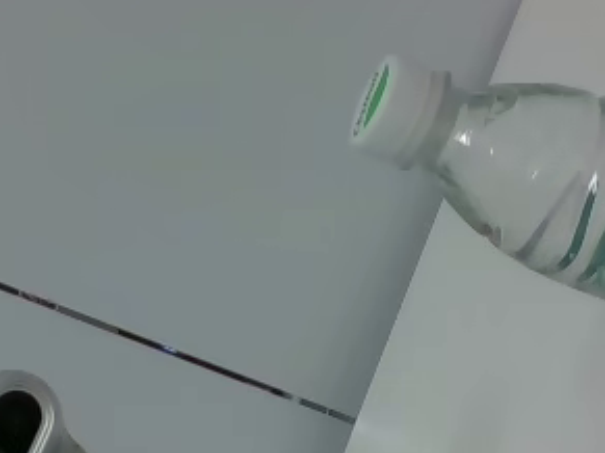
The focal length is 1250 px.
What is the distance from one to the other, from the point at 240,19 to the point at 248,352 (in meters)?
0.219

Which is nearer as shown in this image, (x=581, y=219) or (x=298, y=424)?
(x=581, y=219)

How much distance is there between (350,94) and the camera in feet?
2.766

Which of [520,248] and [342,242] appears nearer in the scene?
[520,248]

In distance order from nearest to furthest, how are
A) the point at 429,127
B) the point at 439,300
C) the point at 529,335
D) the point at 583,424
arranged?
the point at 429,127
the point at 583,424
the point at 529,335
the point at 439,300

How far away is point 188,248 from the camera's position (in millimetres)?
826

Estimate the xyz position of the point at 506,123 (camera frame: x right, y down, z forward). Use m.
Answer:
(0.061, -0.031, 0.392)

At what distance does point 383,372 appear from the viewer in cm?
82.1

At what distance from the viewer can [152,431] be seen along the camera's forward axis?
829 millimetres

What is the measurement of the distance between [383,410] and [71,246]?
226 mm

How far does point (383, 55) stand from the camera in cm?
84.5

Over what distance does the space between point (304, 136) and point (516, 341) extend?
0.242 m

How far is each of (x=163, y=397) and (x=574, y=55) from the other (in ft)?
1.104

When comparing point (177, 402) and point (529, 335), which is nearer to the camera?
point (529, 335)

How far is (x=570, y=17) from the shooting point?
766 mm

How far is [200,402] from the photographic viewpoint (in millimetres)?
836

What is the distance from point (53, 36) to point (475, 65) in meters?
0.281

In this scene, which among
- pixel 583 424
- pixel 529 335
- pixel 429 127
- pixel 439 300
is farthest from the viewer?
pixel 439 300

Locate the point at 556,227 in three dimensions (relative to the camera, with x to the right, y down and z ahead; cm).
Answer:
(7.7, 0.1, 39.4)

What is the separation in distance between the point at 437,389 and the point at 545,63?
0.208 m

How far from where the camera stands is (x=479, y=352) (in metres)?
0.694

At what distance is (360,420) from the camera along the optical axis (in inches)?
32.40

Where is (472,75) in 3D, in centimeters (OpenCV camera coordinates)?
(11.3, -10.0, 86.1)
